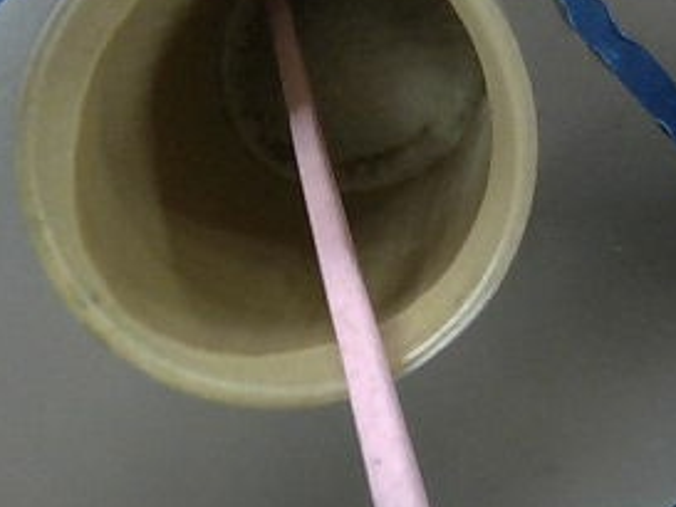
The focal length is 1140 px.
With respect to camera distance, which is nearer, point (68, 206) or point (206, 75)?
point (68, 206)

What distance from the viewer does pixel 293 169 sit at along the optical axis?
29.0 centimetres

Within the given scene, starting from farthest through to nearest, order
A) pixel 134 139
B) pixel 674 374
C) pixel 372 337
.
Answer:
pixel 674 374, pixel 134 139, pixel 372 337

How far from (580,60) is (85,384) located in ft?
0.544

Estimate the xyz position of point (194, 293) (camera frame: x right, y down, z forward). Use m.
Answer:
(-0.025, 0.007, 0.206)

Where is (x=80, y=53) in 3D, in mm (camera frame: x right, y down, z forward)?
(-40, -31, 180)

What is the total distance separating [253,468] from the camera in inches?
13.17

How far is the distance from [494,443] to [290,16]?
135 mm

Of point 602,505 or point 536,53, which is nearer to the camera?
point 536,53

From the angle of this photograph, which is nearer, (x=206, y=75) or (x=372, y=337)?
(x=372, y=337)

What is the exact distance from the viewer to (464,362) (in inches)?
12.49

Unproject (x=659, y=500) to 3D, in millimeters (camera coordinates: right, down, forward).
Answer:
(91, 70, 322)

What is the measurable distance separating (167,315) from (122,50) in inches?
1.81

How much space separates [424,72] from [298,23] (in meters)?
0.034

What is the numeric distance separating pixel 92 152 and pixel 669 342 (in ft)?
0.586

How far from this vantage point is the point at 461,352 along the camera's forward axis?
1.039 feet

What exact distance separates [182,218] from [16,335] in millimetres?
123

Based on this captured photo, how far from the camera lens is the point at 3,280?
32.7 centimetres

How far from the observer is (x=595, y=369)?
0.314 meters

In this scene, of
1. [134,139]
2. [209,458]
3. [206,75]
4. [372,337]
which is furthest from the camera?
[209,458]

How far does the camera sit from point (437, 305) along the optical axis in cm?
18.3

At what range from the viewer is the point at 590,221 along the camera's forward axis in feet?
0.989

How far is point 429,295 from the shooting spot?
7.30 inches
